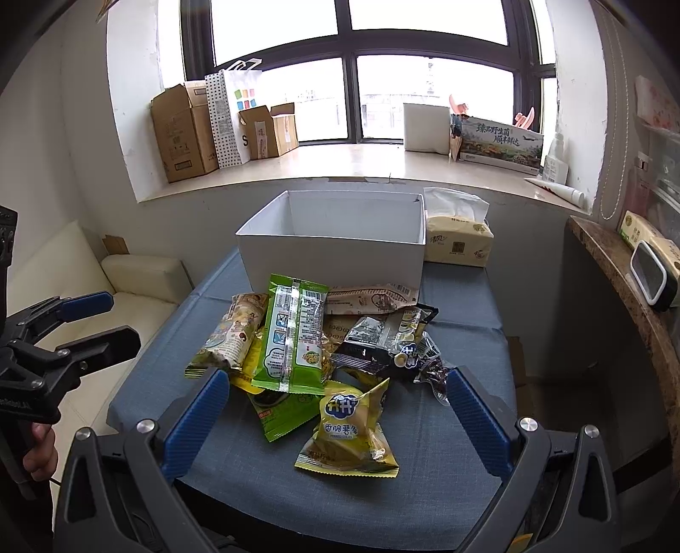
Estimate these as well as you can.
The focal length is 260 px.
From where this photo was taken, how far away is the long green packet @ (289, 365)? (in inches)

~11 inches

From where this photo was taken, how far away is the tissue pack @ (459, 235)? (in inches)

~17 inches

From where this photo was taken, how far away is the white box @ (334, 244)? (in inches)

~14 inches

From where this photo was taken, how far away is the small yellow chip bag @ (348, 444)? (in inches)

~9 inches

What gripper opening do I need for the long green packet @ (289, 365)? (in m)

~0.07 metres

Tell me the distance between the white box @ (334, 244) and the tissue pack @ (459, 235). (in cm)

~25 centimetres

